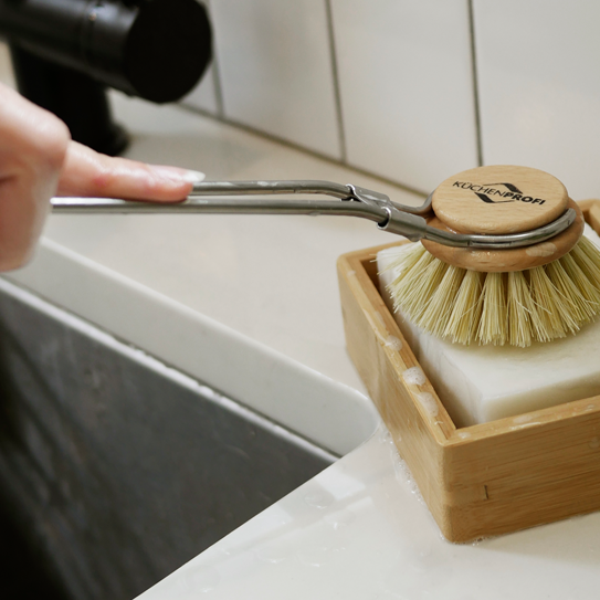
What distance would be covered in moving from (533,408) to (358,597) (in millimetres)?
106

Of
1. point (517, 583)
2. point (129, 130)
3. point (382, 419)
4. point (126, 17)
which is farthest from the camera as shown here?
point (129, 130)

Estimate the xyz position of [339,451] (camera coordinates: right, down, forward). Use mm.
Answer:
(21, 79, 666)

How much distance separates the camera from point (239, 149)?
2.90 feet

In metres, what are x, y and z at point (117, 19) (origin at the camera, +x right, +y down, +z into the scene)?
(-0.11, -0.17, 0.77)

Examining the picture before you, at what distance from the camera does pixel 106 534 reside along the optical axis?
87cm

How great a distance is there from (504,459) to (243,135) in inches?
17.5

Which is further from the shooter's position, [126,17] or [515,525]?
[126,17]

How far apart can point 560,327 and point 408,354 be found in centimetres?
7

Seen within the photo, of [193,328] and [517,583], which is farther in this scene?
[193,328]

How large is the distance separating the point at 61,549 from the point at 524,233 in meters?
0.50

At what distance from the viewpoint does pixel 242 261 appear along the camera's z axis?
2.51 feet

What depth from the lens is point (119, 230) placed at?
0.82 metres

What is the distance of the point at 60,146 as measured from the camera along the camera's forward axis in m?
0.47

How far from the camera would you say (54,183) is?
483mm

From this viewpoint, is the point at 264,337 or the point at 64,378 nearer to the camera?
the point at 264,337

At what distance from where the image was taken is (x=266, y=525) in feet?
1.87

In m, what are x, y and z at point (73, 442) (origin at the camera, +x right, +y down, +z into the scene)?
(-0.15, 0.10, 0.87)

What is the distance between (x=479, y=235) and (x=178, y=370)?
0.90ft

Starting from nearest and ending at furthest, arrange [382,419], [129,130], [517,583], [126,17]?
[517,583], [382,419], [126,17], [129,130]

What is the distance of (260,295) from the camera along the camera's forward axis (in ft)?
2.39

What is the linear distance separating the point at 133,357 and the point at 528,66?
30 centimetres

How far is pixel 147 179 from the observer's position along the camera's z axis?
504mm
